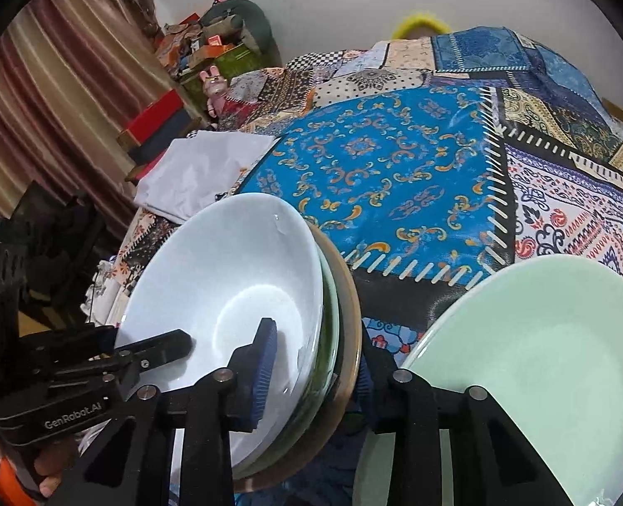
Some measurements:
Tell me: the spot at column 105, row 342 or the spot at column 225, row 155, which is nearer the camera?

The spot at column 105, row 342

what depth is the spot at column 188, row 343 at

About 14.6 centimetres

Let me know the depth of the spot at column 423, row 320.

About 12.3 centimetres

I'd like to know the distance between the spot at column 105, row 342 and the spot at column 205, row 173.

About 55.6 centimetres

